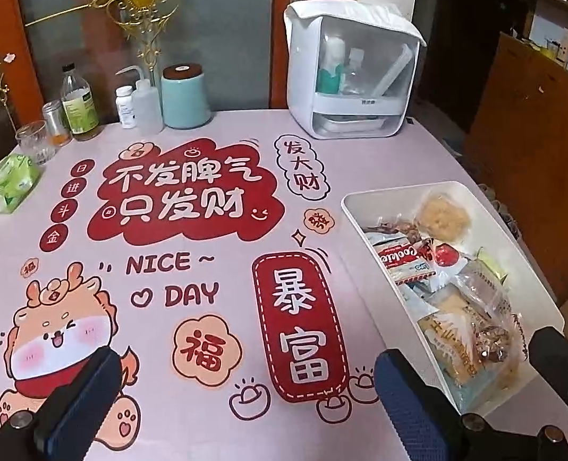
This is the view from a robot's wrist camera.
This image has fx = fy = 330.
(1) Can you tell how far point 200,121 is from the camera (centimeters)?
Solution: About 69.7cm.
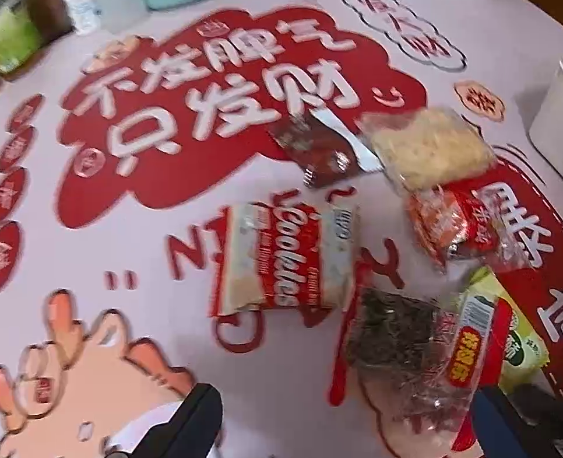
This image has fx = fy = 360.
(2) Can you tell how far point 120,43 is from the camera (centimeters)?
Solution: About 37.7cm.
